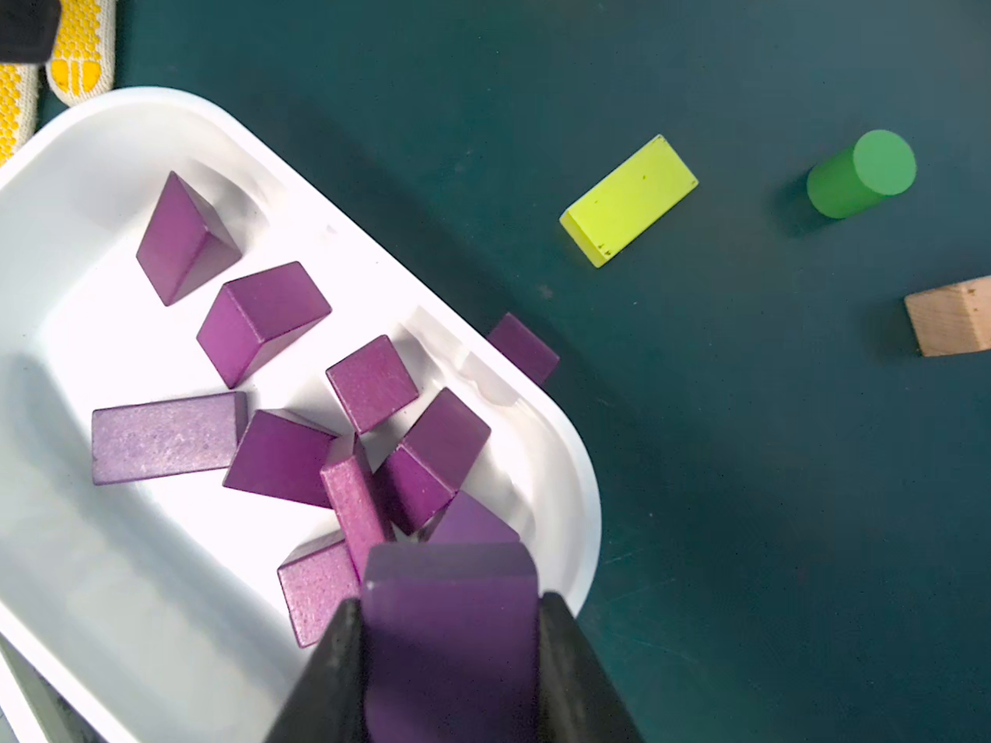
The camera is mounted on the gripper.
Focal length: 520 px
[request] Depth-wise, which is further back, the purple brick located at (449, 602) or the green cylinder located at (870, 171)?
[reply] the green cylinder
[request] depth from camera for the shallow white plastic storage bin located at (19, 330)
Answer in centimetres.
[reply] 23.4 centimetres
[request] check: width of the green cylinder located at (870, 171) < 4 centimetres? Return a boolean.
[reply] true
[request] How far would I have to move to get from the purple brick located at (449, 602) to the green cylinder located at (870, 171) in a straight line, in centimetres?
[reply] 27.8 centimetres
